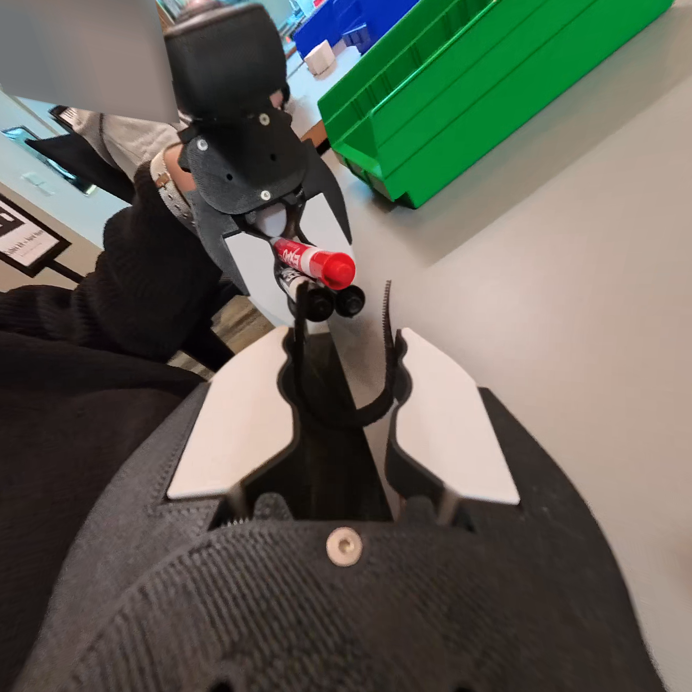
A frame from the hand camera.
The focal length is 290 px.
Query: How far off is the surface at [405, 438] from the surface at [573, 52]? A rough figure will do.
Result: 0.37 m
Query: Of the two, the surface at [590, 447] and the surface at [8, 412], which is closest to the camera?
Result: the surface at [590, 447]
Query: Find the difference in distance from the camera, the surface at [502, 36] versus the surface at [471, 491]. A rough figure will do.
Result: 0.16 m
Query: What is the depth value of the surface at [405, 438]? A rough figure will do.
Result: 0.08 m
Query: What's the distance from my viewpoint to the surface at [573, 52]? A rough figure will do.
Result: 0.25 m
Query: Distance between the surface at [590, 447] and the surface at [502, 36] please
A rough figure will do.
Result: 0.30 m
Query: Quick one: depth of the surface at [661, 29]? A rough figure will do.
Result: 0.25 m
